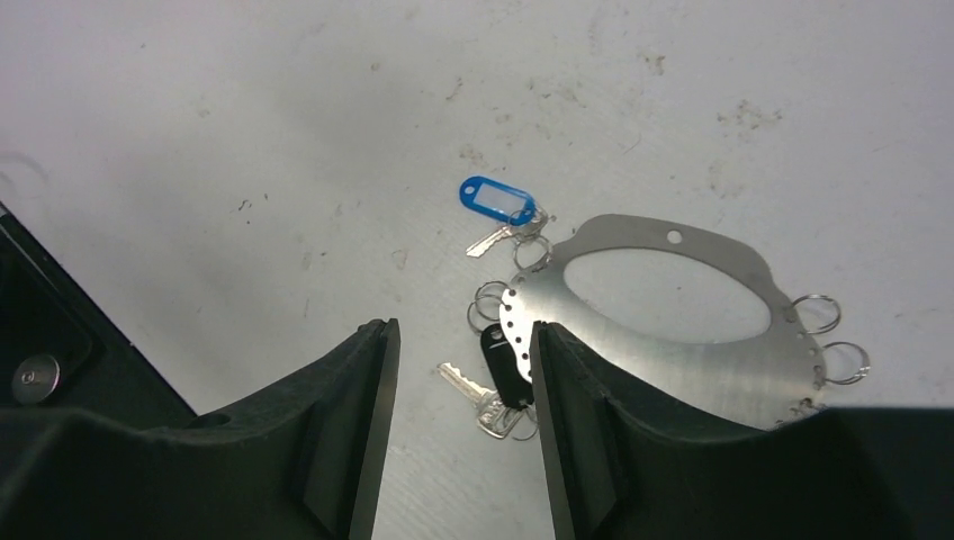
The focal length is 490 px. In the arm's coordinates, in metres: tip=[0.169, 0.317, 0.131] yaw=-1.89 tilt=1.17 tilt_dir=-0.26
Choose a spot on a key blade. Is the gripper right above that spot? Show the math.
Key blade: at (461, 383)
Spot straight below the gripper: (495, 367)
Error right in the picture ≈ -0.019 m
Error up in the picture ≈ -0.008 m
Picture right, in the arm's axes = (cos(yaw), sin(yaw)) = (cos(-1.89), sin(-1.89)) = (-0.314, -0.949)
Picture up, in the arm's axes = (-sin(yaw), cos(yaw)) = (0.949, -0.314)
Move = error right · picture right + error up · picture up = -0.019 · (-0.314, -0.949) + (-0.008) · (0.949, -0.314) = (-0.002, 0.021) m
Goal = tip + move = (0.169, 0.317) + (-0.002, 0.021) = (0.167, 0.338) m
Distance to move = √((-0.002)² + 0.021²) = 0.021 m
Lined up (within 0.02 m)? 0.021 ≥ 0.02, so no
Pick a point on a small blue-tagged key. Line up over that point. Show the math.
Small blue-tagged key: at (505, 203)
Spot straight below the gripper: (495, 367)
Error right in the picture ≈ 0.008 m
Error up in the picture ≈ 0.098 m
Picture right, in the arm's axes = (cos(yaw), sin(yaw)) = (cos(-1.89), sin(-1.89)) = (-0.314, -0.949)
Picture up, in the arm's axes = (-sin(yaw), cos(yaw)) = (0.949, -0.314)
Move = error right · picture right + error up · picture up = 0.008 · (-0.314, -0.949) + 0.098 · (0.949, -0.314) = (0.090, -0.038) m
Goal = tip + move = (0.169, 0.317) + (0.090, -0.038) = (0.259, 0.279) m
Distance to move = √(0.090² + (-0.038)²) = 0.098 m
Lined up already (within 0.02 m)? 0.098 ≥ 0.02, so no
